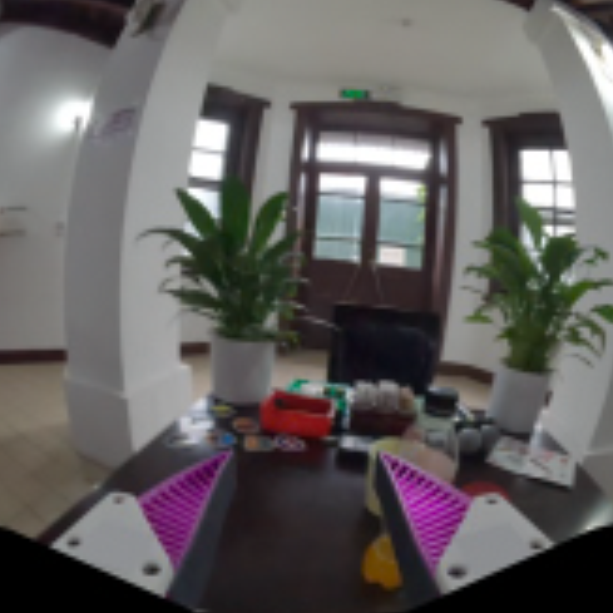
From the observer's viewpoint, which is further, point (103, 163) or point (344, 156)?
point (344, 156)

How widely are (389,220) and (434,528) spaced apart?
3.904 m

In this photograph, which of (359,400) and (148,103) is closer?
(359,400)

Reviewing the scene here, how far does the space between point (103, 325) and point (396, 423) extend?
1271 mm

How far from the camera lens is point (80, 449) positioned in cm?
134.0

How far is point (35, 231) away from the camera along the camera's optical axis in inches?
91.21

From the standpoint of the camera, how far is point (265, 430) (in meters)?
0.636

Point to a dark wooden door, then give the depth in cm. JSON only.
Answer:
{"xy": [374, 208], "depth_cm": 372.3}

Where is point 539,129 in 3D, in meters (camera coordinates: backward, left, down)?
(-2.395, -2.481, -1.939)

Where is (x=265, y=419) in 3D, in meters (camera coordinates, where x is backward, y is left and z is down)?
(-0.628, 0.083, 0.225)

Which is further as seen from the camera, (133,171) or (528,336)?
(133,171)

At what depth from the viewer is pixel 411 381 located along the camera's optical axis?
111.8 centimetres

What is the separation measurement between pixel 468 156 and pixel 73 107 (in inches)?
170.81

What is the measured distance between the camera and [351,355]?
120.2cm

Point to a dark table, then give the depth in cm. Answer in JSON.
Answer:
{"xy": [287, 528], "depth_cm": 36.1}

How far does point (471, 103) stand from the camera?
114.37 inches

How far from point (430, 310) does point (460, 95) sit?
262.1cm

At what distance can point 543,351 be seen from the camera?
2.092 feet

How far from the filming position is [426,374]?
110.1 centimetres
